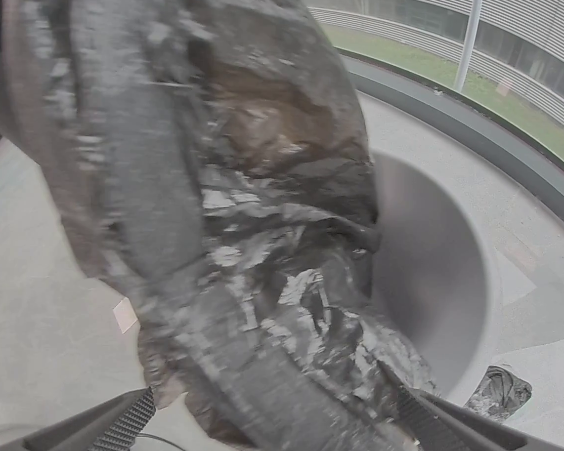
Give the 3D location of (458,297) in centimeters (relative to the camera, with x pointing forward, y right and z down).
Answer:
(15.5, 12.5, 4.7)

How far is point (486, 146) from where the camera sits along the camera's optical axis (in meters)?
0.437

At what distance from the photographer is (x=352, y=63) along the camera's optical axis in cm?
63.1

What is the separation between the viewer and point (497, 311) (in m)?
0.120

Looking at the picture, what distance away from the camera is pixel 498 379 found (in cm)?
21.6

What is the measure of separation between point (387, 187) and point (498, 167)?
428 millimetres

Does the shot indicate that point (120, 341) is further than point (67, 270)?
No

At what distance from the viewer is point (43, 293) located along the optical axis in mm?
512

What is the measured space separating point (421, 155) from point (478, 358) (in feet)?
1.542

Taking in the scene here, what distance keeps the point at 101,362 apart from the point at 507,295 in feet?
2.426

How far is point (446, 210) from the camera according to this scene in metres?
0.171

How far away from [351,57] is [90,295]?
89.2 centimetres

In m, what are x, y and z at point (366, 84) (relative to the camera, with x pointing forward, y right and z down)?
(0.599, 0.209, -0.356)

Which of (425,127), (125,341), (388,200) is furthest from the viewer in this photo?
(425,127)

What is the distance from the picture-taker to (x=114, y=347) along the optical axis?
0.401m

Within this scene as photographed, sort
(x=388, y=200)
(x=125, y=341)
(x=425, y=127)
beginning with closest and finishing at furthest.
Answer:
(x=388, y=200) → (x=125, y=341) → (x=425, y=127)

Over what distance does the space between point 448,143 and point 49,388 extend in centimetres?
103.6

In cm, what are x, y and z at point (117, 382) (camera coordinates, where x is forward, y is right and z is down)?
(36.0, -30.3, 27.8)

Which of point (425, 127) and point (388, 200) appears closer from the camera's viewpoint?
point (388, 200)

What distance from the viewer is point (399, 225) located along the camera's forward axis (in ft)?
0.719

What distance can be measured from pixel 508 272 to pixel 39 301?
3.433 feet

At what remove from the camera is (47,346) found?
0.428 meters

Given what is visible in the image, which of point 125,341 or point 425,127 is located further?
point 425,127
